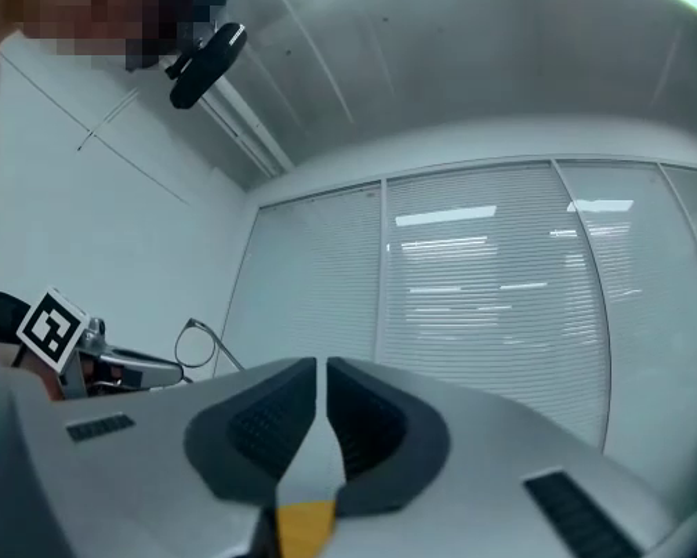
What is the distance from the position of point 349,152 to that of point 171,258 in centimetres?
152.7

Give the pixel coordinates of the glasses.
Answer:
(198, 343)

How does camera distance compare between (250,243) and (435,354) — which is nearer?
(435,354)

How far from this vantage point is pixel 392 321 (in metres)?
0.96

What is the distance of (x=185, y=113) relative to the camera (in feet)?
3.59

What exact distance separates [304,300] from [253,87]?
2166mm

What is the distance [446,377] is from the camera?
80.7 centimetres

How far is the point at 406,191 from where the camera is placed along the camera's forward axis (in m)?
1.16

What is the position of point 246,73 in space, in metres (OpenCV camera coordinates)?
(-0.931, -1.976, 1.297)

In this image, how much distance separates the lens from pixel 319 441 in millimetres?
871

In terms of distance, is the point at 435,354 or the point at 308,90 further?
the point at 308,90

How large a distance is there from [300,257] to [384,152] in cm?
93.9

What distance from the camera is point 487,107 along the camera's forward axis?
3.651 ft

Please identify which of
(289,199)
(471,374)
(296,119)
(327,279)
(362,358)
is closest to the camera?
(471,374)

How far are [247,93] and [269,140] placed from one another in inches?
32.85

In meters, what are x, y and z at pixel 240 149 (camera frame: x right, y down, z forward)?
(-1.074, -1.309, 1.696)

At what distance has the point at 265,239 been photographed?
1433mm

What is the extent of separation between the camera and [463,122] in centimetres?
115.0
